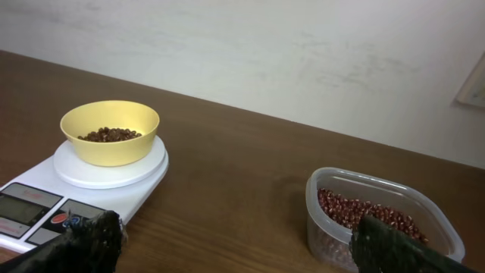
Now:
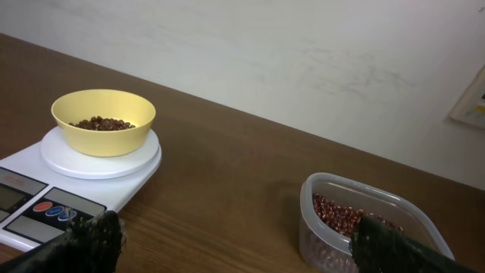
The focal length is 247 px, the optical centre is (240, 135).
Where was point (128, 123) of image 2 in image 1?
[134, 132]
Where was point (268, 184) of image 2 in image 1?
[275, 181]
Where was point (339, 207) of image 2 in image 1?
[345, 200]
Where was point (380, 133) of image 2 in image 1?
[386, 122]
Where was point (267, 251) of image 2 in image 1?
[277, 247]
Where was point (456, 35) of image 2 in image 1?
[458, 16]
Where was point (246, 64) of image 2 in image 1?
[246, 63]
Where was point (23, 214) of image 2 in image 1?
[43, 227]
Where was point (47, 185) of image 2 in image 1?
[62, 197]
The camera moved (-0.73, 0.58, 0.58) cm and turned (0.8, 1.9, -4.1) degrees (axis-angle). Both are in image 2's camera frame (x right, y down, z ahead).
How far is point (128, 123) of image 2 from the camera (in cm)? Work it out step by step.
In image 1: (134, 132)
Lens distortion: small
Without the rotation = (134, 132) rotated by (-0.8, -1.9, 4.1) degrees = (125, 127)
Parallax in y = 127 - 123 = 4 px, too small to triangulate
Depth ≈ 37.1 cm
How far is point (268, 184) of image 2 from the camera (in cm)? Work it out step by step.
In image 1: (275, 181)
Lens distortion: small
Without the rotation = (275, 181) rotated by (-0.8, -1.9, 4.1) degrees = (263, 186)
Parallax in x = 263 - 268 = -5 px, too small to triangulate
Depth ≈ 40.5 cm
